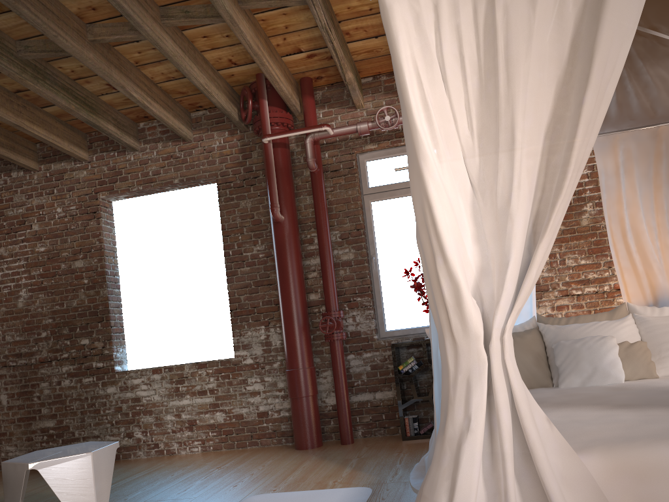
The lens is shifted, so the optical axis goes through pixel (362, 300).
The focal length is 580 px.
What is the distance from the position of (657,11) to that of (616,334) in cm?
180

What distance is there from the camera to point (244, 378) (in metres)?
5.59

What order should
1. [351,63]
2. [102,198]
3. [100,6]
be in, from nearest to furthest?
[100,6] < [351,63] < [102,198]

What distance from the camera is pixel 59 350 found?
5957 millimetres

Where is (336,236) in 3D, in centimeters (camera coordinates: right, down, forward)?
(-26, -61, 548)

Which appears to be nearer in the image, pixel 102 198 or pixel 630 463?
pixel 630 463

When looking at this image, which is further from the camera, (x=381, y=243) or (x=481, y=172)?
(x=381, y=243)

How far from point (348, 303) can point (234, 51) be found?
2.39 m

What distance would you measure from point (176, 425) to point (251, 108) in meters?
3.12

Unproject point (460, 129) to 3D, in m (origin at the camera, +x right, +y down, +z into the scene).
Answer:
(0.31, -0.55, 1.83)

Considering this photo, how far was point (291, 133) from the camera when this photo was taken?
5.01 meters

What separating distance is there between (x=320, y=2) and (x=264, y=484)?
332 centimetres

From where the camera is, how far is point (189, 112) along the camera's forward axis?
227 inches

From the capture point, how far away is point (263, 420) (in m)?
5.54

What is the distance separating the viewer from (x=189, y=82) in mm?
5202

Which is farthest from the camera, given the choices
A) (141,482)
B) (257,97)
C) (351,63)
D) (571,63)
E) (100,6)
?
(257,97)

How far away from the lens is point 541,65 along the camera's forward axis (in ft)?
5.79

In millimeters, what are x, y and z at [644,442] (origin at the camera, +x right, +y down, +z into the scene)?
(909, 458, 1859)

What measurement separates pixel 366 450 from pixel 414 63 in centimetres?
359

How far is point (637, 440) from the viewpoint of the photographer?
1.88 metres

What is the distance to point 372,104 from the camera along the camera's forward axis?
17.9 feet

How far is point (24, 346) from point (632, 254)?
582 centimetres

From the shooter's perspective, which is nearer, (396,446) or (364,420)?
(396,446)
